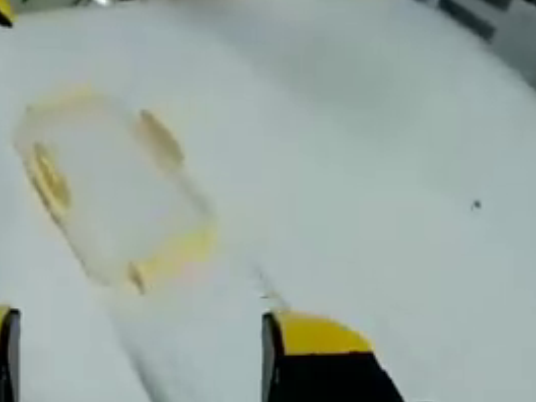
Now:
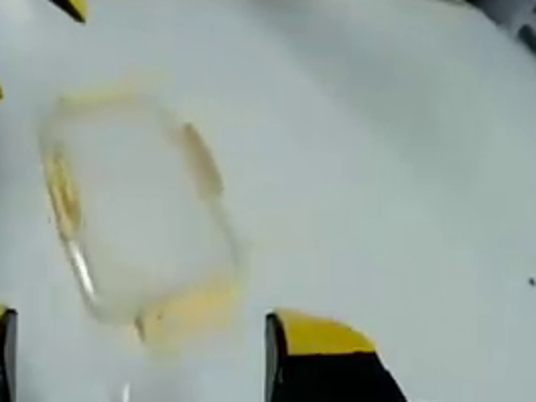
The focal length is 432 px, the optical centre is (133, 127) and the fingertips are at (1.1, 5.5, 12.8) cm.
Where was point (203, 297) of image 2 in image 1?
[184, 252]
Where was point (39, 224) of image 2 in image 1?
[30, 212]
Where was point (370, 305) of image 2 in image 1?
[339, 253]
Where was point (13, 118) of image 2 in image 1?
out of view
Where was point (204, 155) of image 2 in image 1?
[163, 134]
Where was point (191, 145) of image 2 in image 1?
[150, 127]
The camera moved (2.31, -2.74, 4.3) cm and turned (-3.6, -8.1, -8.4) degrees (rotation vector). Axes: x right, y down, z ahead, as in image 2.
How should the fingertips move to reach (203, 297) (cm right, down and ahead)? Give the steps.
Match in image 1: (184, 252)
Lens distortion: too large to triangulate
Depth by eye ~ 24.4 cm
Right of the camera ~ 4.2 cm
Down from the camera ~ 10.3 cm
From the fingertips = (right, down, depth) - fingertips = (4.2, 10.3, 24.4) - (1.1, 5.5, 12.8) = (3.1, 4.8, 11.6) cm
Between the fingers? no
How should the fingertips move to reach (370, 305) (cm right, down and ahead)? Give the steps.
Match in image 1: (339, 253)
Lens distortion: too large to triangulate
Depth by eye ~ 24.5 cm
Right of the camera ~ 16.2 cm
Down from the camera ~ 12.2 cm
From the fingertips = (right, down, depth) - fingertips = (16.2, 12.2, 24.5) - (1.1, 5.5, 12.8) = (15.1, 6.7, 11.7) cm
Between the fingers? no
